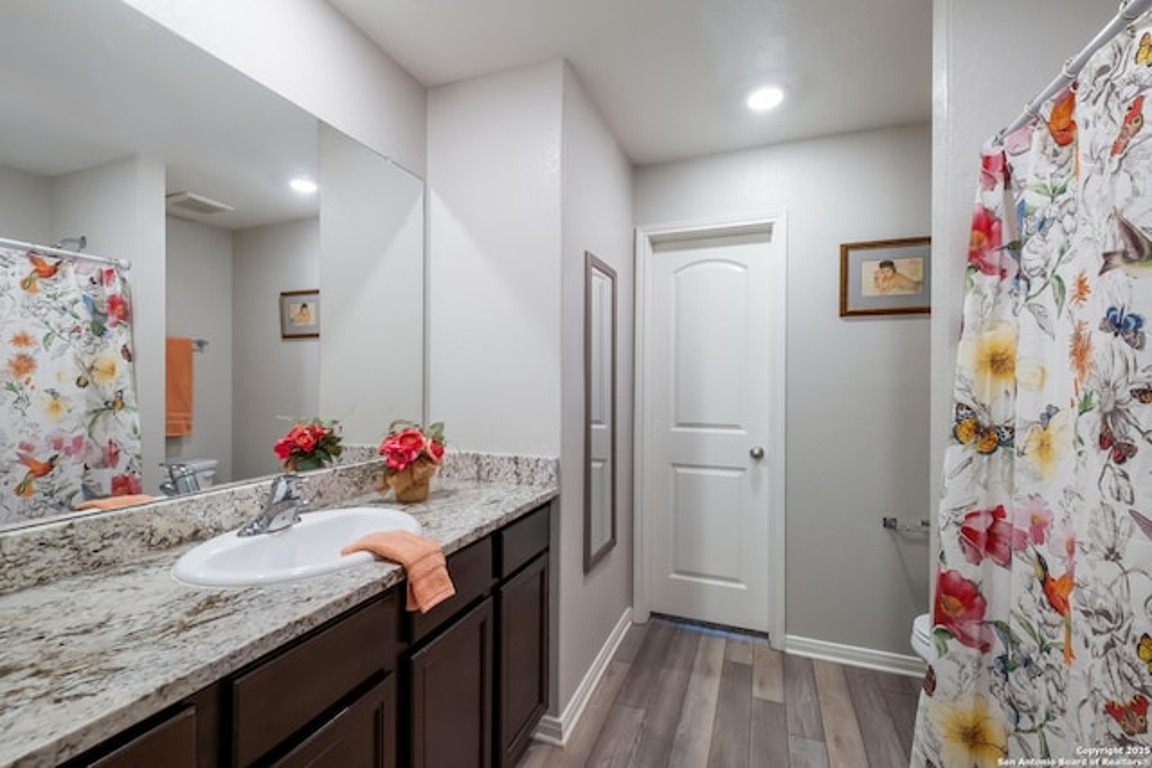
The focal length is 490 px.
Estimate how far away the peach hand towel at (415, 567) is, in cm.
109.4
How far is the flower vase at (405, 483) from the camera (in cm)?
159.0
